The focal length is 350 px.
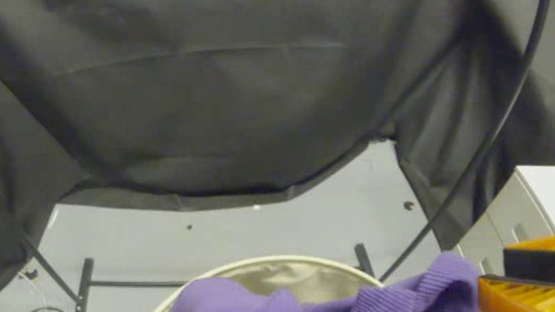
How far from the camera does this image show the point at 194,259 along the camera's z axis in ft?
3.344

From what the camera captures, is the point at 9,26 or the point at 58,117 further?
the point at 58,117

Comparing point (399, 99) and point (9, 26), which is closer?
point (9, 26)

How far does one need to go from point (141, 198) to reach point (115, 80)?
0.520 m

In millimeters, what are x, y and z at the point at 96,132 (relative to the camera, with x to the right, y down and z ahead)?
(-569, -89, 979)

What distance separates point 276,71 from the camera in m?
0.951

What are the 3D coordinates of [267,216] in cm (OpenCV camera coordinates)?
(-3.0, 23.6, 116.8)

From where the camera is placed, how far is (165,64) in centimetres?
87.3

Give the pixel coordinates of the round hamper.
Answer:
(247, 264)

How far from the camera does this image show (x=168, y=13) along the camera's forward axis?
30.80 inches

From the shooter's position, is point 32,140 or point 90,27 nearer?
point 90,27

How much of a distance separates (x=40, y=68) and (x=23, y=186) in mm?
491

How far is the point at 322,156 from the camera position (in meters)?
1.212

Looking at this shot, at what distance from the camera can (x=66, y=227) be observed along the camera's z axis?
40.97 inches

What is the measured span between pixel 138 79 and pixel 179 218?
1.823 feet

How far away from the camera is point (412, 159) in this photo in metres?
1.361

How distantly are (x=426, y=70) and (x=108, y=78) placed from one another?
1012 mm

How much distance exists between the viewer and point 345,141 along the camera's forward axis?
1.190 metres
